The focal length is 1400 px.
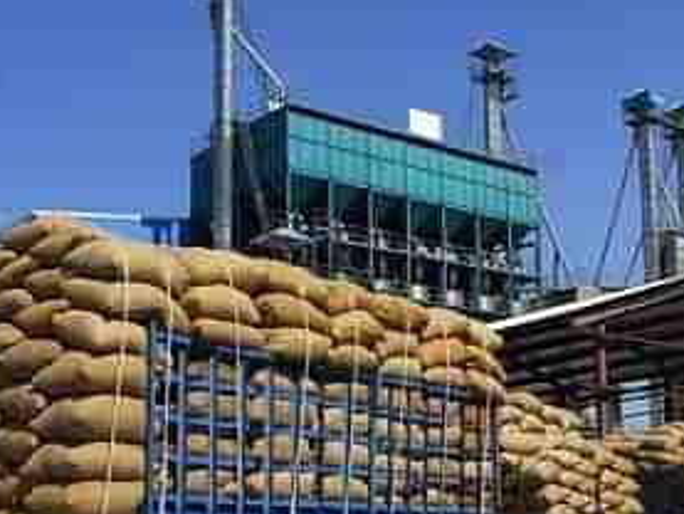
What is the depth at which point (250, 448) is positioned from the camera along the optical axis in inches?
367

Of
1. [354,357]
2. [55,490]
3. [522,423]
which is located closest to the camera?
[55,490]

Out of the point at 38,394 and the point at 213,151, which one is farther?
the point at 213,151

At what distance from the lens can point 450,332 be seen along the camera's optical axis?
11.4 metres

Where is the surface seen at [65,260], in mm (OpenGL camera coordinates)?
(-1653, -29, -8705)

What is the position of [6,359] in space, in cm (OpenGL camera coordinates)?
(-200, -62, -869)

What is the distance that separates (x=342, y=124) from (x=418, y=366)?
4184cm

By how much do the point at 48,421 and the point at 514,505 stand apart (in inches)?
418

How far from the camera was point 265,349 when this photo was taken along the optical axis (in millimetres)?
9443

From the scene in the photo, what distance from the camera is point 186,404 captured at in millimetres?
8894

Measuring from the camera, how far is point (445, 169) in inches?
2166

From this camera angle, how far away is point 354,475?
33.4 feet

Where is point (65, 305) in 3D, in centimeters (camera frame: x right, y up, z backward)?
(-163, -29, -858)

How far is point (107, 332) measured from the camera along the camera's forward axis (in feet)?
27.6

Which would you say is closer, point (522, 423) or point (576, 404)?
point (522, 423)

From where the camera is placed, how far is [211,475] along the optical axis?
8975 millimetres

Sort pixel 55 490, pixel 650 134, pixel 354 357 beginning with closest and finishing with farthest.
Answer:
pixel 55 490 < pixel 354 357 < pixel 650 134

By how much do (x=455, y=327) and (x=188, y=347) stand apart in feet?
10.2

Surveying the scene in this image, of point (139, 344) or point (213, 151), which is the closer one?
point (139, 344)

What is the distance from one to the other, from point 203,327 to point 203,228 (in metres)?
44.4

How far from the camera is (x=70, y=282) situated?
8565mm

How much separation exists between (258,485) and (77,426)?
5.10 feet

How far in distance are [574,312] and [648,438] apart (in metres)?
3.90
